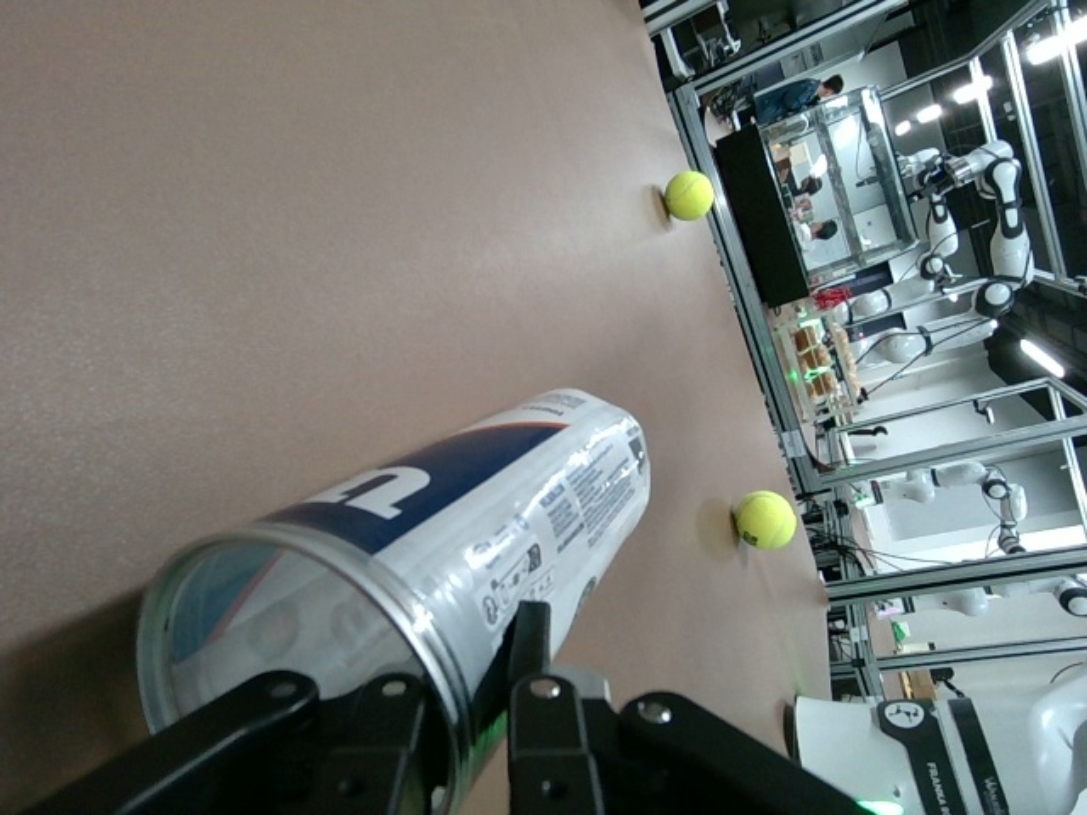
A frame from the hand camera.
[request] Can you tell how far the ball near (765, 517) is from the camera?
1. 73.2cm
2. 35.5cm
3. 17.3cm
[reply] 1
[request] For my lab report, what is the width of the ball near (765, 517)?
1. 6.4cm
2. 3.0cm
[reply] 1
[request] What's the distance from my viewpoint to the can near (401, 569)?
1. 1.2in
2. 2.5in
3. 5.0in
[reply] 3
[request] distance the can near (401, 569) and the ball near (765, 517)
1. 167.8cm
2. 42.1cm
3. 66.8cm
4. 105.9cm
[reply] 3
